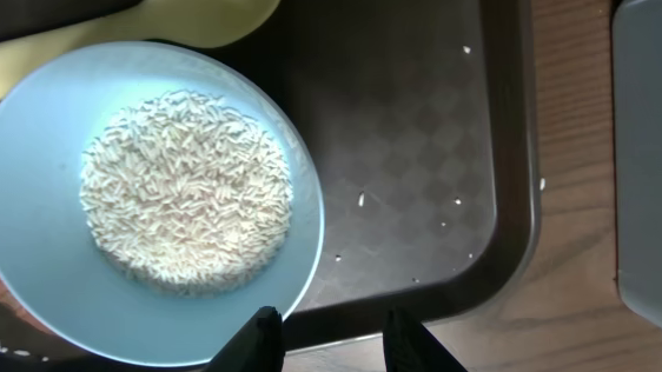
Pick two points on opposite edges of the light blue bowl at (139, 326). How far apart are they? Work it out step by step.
Physical span ≈ 11.7 cm
Edges: (5, 281), (288, 121)
Span in pixels = √((288 - 5)² + (281 - 121)²) = 325 px
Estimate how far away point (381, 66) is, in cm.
16.7
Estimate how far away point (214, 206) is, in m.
0.17
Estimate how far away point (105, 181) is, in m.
0.17
